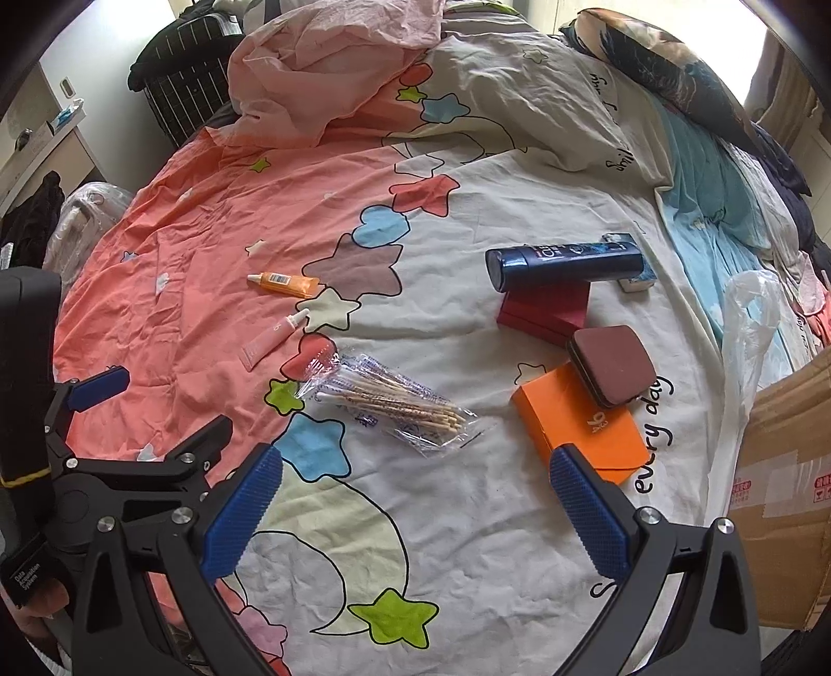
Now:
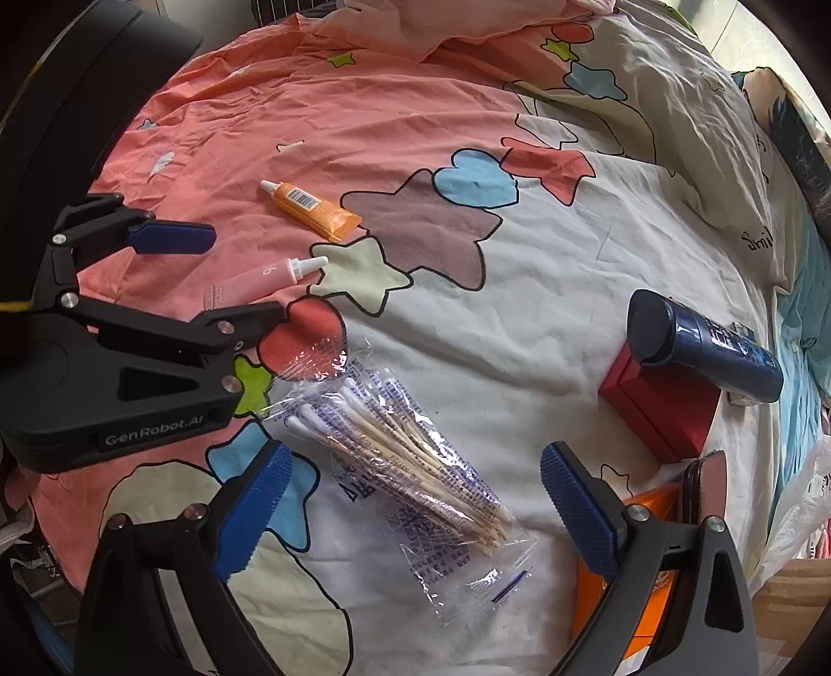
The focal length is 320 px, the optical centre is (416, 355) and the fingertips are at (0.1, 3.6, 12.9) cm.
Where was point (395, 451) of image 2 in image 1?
[379, 390]
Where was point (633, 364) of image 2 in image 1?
[505, 296]
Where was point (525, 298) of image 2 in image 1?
[429, 286]
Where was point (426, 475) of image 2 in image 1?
[399, 396]
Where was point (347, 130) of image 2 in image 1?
[288, 225]
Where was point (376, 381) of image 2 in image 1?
[358, 360]
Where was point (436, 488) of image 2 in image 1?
[408, 402]
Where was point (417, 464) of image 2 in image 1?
[393, 393]
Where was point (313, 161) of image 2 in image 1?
[275, 253]
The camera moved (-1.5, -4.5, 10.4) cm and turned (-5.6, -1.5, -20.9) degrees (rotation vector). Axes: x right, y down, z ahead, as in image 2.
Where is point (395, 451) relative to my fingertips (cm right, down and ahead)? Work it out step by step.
Match in image 1: (379, 390)
Lens distortion: small
Corrected for the turn = (379, 390) rotated by (5.6, 1.5, 20.9) degrees = (383, 345)
Parallax in y = 345 − 451 = -106 px
Pixels from centre = 345 − 355 = -10 px
Depth = (focal length × move down − pixels from centre × move ahead) ÷ parallax = (320 × (-4.5) − (-10) × 10.4) ÷ (-106) = (-1440 − (-104)) ÷ (-106) = -1336 ÷ (-106) = 12.6 cm
Right of the camera = (x − centre x) × depth ÷ focal length = (395 − 416) × 12.6 ÷ 320 = -0.8 cm
Down from the camera = (y − centre y) × depth ÷ focal length = (451 − 355) × 12.6 ÷ 320 = 3.8 cm
Offset = (right, down, depth) − fingertips = (-0.8, 3.8, 12.6) − (0.1, 3.6, 12.9) = (-0.9, 0.2, -0.3) cm
Between the fingers? yes
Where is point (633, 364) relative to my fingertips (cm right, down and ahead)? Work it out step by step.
Match in image 1: (505, 296)
Lens distortion: too large to triangulate
Depth by eye ≈ 13.4 cm
Right of the camera ≈ 11.0 cm
Down from the camera ≈ 0.5 cm
Offset = (right, down, depth) − fingertips = (11.0, 0.5, 13.4) − (0.1, 3.6, 12.9) = (10.9, -3.1, 0.5) cm
Between the fingers? no
